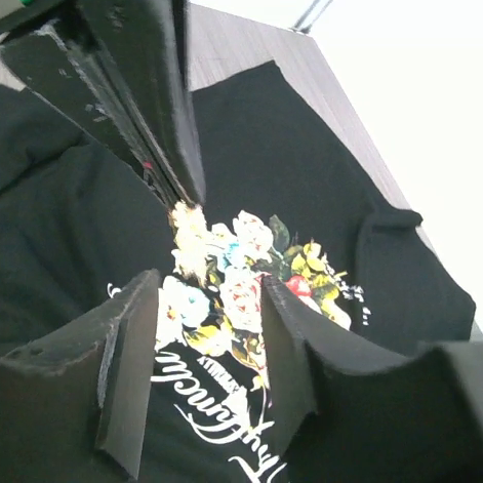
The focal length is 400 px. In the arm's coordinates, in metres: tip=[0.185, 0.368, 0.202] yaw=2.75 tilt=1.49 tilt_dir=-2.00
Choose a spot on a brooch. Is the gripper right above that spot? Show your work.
Brooch: pixel (186, 218)
Where the gripper would land: (87, 388)
Error right in the image ≈ -0.011 m, ignoring height (the point only appears right of the landing spot because of the viewpoint)
Error up in the image ≈ 0.025 m
Image right, in the arm's axes = (cos(yaw), sin(yaw)) = (cos(2.75), sin(2.75)) = (-0.924, 0.382)
Image up, in the arm's axes = (-sin(yaw), cos(yaw)) = (-0.382, -0.924)
Move = error right · image right + error up · image up = -0.011 · (-0.924, 0.382) + 0.025 · (-0.382, -0.924) = (0.001, -0.027) m
Goal = tip + move = (0.185, 0.368) + (0.001, -0.027) = (0.186, 0.341) m
Length of the move = √(0.001² + (-0.027)²) = 0.027 m
Lined up (within 0.02 m)? 0.027 ≥ 0.02, so no
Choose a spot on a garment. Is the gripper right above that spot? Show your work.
Garment: pixel (9, 227)
Where the gripper would land: (87, 388)
Error right in the image ≈ -0.080 m
Error up in the image ≈ 0.105 m
Image right, in the arm's axes = (cos(yaw), sin(yaw)) = (cos(2.75), sin(2.75)) = (-0.924, 0.382)
Image up, in the arm's axes = (-sin(yaw), cos(yaw)) = (-0.382, -0.924)
Move = error right · image right + error up · image up = -0.080 · (-0.924, 0.382) + 0.105 · (-0.382, -0.924) = (0.034, -0.128) m
Goal = tip + move = (0.185, 0.368) + (0.034, -0.128) = (0.219, 0.240) m
Length of the move = √(0.034² + (-0.128)²) = 0.132 m
Lined up (within 0.02 m)? 0.132 ≥ 0.02, so no
